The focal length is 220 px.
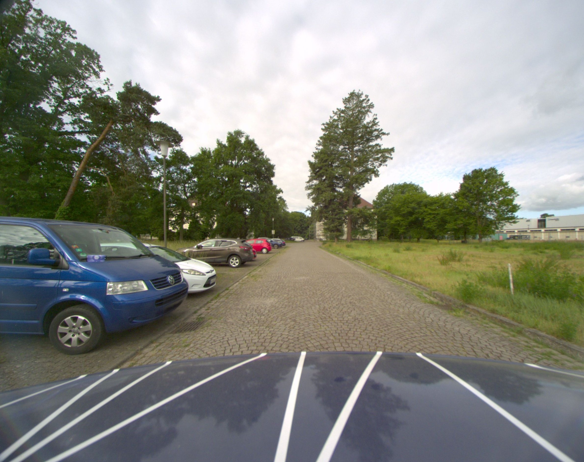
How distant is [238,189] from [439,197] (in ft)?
135

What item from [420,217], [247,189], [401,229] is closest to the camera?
[420,217]

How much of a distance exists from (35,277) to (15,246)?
1225 millimetres

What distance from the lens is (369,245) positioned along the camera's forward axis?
31922 millimetres

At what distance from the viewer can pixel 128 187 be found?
27997 millimetres

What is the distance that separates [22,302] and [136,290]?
127 centimetres

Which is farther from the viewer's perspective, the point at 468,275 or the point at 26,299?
the point at 468,275

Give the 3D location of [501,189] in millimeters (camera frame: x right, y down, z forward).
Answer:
(30506, -6037, 30930)

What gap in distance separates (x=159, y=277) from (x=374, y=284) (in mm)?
6687

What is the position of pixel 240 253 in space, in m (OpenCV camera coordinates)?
(-2.68, 1.21, 12.16)

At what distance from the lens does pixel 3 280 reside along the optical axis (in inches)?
128

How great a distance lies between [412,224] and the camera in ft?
163

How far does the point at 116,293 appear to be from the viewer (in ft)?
10.8

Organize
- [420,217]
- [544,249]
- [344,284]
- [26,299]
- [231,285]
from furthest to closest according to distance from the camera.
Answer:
[420,217], [544,249], [231,285], [344,284], [26,299]

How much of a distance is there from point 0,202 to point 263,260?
32.3 metres

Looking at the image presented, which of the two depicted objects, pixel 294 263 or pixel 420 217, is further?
pixel 420 217

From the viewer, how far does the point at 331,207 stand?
142 ft

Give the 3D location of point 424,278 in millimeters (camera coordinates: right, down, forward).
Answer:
(5253, 1849, 8414)

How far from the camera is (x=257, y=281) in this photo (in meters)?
8.89

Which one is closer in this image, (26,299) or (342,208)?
(26,299)

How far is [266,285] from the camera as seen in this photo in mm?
8157

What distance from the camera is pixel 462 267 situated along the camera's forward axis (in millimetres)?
11068

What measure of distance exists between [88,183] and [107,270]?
35.6 m
